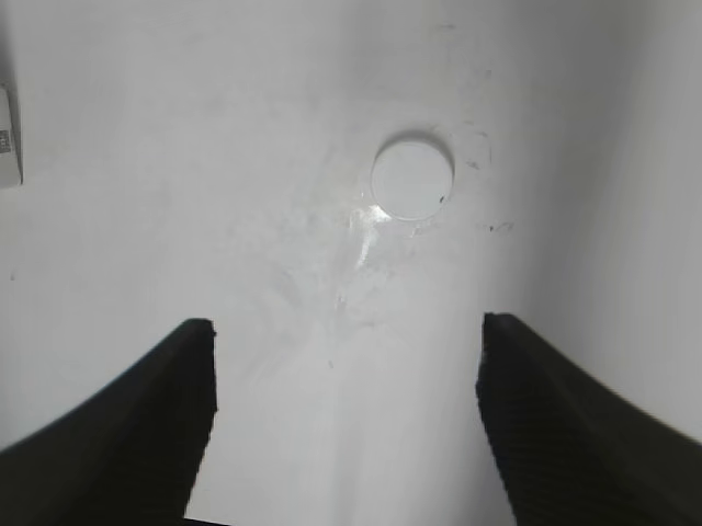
Find: distance between gripper tips and the cap at (412, 181). Answer in m. Leave out the unit.
0.145
